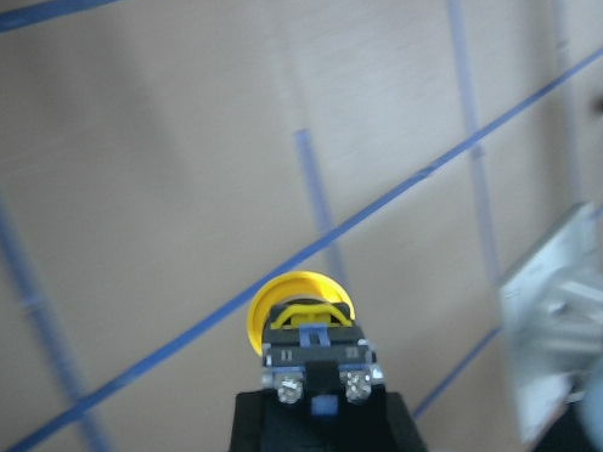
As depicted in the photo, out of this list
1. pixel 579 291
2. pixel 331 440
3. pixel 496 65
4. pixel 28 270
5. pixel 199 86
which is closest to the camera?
pixel 331 440

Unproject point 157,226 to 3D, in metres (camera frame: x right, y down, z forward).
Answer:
(-0.102, 0.000, 0.395)

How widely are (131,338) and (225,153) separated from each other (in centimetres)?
15.2

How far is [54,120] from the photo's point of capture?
1.114ft

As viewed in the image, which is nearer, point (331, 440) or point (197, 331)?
point (331, 440)

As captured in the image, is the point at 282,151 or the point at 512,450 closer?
the point at 282,151

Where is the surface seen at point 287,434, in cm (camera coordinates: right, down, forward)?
(-0.3, 5.0, 13.6)

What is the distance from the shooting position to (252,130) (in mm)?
443

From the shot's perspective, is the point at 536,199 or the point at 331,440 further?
the point at 536,199

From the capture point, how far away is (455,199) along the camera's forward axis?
645 mm

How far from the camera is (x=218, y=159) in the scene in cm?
42.3

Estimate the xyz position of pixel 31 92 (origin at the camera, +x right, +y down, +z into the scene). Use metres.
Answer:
(-0.161, -0.080, 0.329)

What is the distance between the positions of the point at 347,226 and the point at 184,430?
22.8cm

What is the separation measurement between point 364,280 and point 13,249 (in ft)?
1.063

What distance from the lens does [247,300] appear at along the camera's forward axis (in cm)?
45.5

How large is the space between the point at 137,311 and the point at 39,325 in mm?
67

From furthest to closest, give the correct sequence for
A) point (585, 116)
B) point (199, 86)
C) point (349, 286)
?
point (585, 116)
point (349, 286)
point (199, 86)

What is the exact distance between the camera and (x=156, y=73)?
38.2cm

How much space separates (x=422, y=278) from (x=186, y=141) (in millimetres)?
325

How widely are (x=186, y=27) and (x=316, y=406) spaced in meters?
0.328

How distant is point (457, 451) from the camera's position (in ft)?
2.294

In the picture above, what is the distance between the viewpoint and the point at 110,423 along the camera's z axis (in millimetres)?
385

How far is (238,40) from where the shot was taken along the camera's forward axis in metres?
0.426
